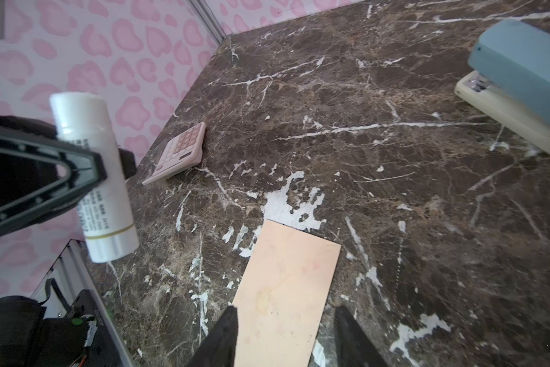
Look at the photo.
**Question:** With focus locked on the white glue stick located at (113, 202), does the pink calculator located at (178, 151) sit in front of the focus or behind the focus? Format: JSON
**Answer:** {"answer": "behind the focus"}

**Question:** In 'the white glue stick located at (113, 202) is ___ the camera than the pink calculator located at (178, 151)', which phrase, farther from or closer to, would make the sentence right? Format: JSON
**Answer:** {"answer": "closer to"}

